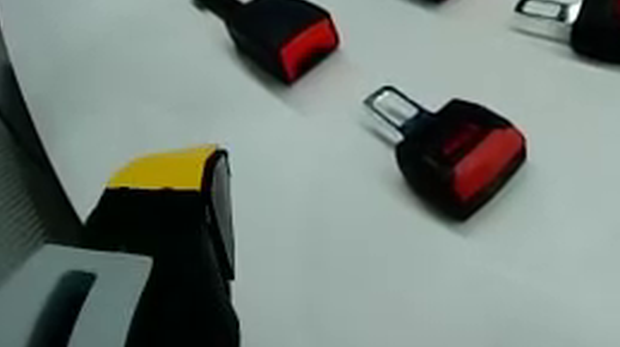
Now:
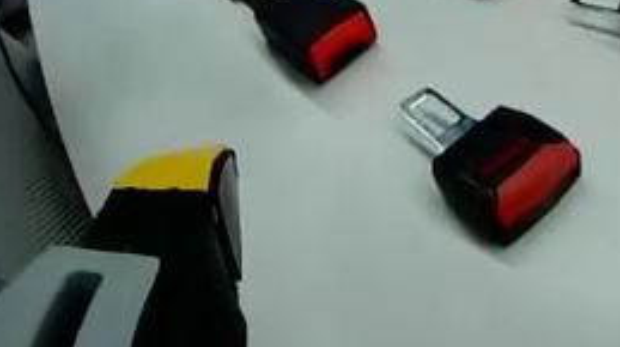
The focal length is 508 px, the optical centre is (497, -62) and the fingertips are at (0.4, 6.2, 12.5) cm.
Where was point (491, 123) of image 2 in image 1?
[446, 114]
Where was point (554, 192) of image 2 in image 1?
[504, 171]
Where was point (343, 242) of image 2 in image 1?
[317, 223]
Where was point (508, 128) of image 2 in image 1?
[461, 117]
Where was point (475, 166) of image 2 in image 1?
[435, 149]
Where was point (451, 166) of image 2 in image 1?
[413, 152]
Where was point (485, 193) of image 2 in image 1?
[444, 172]
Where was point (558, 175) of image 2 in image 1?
[508, 157]
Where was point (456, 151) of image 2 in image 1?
[415, 139]
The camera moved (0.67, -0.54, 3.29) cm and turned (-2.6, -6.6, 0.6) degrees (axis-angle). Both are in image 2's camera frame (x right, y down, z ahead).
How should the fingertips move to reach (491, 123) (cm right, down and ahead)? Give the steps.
Match in image 1: (446, 114)
Lens distortion: small
Corrected for the turn = (446, 114) rotated by (2.6, 6.6, -0.6) degrees = (507, 88)
Disparity in y = 88 - 123 = -35 px
Pixels from centre = 88 - (-62) = 150 px
Depth = (focal length * move down - pixels from centre * move ahead) / disparity = (508 * (-0.54) - 150 * 3.29) / (-35) = (-274.32 - 493.5) / (-35) = -767.82 / (-35) = 21.9 cm
Right of the camera ≈ -0.2 cm
Down from the camera ≈ 8.4 cm
From the fingertips = (right, down, depth) - fingertips = (-0.2, 8.4, 21.9) - (0.4, 6.2, 12.5) = (-0.6, 2.2, 9.4) cm
Would closing now pinch that exact spot? no
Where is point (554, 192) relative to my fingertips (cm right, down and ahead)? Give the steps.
Match in image 1: (504, 171)
Lens distortion: too large to triangulate
Depth by eye ≈ 19.9 cm
Right of the camera ≈ 2.5 cm
Down from the camera ≈ 11.0 cm
From the fingertips = (right, down, depth) - fingertips = (2.5, 11.0, 19.9) - (0.4, 6.2, 12.5) = (2.1, 4.8, 7.4) cm
Would closing now pinch that exact spot? no
